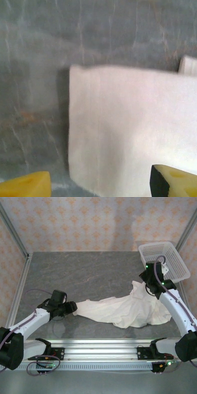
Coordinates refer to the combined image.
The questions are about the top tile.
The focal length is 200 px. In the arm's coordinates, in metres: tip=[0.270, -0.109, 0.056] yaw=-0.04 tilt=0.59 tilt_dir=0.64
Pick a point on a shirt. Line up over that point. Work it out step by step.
Shirt: pixel (150, 127)
Where the gripper would land: (72, 151)
Offset right in the image ≈ 0.052 m
Offset up in the image ≈ 0.013 m
Image right, in the arm's axes = (cos(yaw), sin(yaw)) = (cos(-0.04), sin(-0.04)) = (0.999, -0.040)
Image up, in the arm's axes = (-sin(yaw), cos(yaw)) = (0.040, 0.999)
Move = offset right × image right + offset up × image up = 0.052 × (0.999, -0.040) + 0.013 × (0.040, 0.999) = (0.052, 0.011) m
Goal = tip + move = (0.270, -0.109) + (0.052, 0.011) = (0.322, -0.098) m
Length of the move = √(0.052² + 0.011²) = 0.053 m
Lined up before moving (within 0.02 m)? 0.053 ≥ 0.02, so no
